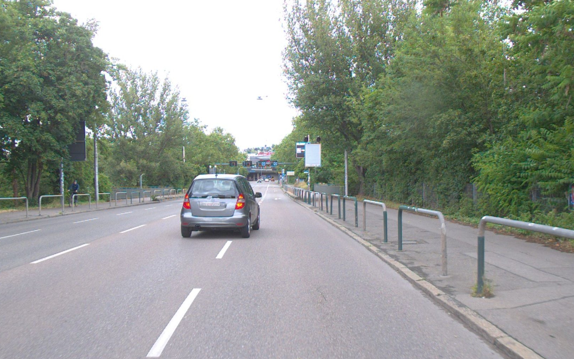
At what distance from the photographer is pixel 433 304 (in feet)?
23.0

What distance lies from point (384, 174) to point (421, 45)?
725 inches

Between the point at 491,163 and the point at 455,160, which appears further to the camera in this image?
the point at 455,160

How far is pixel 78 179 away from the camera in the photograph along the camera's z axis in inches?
1859

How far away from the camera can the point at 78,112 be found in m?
32.7

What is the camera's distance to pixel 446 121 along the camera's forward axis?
2074 cm

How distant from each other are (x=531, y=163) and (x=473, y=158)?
5.83 metres

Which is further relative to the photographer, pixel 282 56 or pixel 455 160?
pixel 282 56

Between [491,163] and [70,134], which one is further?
[70,134]

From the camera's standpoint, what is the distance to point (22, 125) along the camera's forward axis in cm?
3157

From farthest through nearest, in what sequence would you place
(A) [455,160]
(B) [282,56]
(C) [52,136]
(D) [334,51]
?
(B) [282,56] → (D) [334,51] → (C) [52,136] → (A) [455,160]

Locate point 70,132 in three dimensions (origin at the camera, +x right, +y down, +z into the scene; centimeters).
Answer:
(-1414, -293, 3717)

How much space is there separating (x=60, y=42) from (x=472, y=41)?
26.1 meters

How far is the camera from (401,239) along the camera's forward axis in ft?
44.6

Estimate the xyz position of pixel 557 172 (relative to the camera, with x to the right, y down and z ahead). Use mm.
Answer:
(6897, -180, 14593)

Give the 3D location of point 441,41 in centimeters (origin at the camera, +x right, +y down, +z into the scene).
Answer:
(591, -504, 2182)

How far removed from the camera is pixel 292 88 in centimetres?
5471

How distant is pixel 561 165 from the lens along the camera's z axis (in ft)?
48.2

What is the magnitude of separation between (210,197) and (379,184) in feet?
95.5

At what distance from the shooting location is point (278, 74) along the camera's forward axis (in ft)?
177

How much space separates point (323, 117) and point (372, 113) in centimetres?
1472

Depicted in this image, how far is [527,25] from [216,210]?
770cm

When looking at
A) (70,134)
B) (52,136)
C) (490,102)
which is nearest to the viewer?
(490,102)
